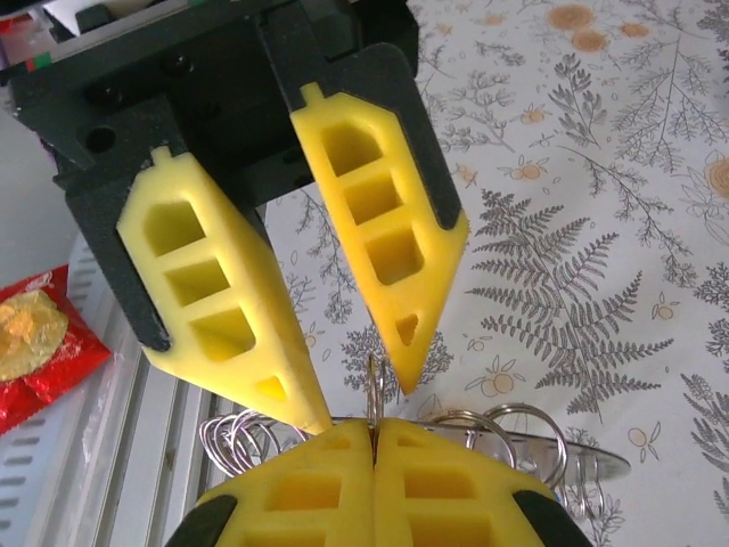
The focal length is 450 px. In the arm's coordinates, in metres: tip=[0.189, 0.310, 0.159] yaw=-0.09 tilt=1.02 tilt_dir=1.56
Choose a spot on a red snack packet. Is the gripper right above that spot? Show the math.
Red snack packet: at (82, 352)
Going straight down, the gripper lands at: (411, 509)
Error right in the image ≈ -0.195 m
Error up in the image ≈ 0.090 m
Image right, in the arm's axes = (cos(yaw), sin(yaw)) = (cos(-0.09), sin(-0.09)) = (0.996, -0.090)
Image up, in the arm's axes = (-sin(yaw), cos(yaw)) = (0.090, 0.996)
Move = error right × image right + error up × image up = -0.195 × (0.996, -0.090) + 0.090 × (0.090, 0.996) = (-0.186, 0.107) m
Target = tip + move = (0.189, 0.310) + (-0.186, 0.107) = (0.003, 0.417) m
Distance to move = √((-0.186)² + 0.107²) = 0.215 m
Lined up (within 0.02 m)? 0.215 ≥ 0.02, so no
